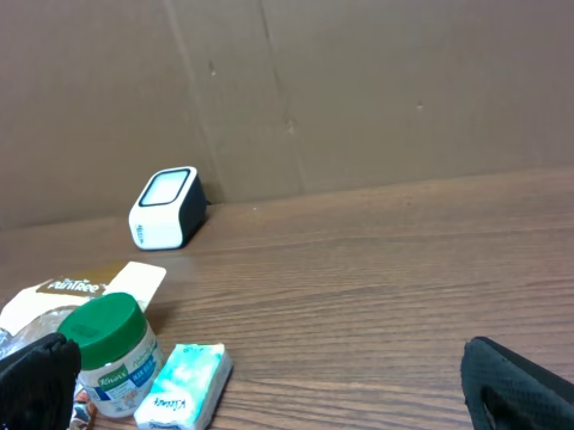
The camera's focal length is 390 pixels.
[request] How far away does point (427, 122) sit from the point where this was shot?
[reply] Depth: 56.1cm.
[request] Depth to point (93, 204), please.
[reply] About 79.3cm from the camera.
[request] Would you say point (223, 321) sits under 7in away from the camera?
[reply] no
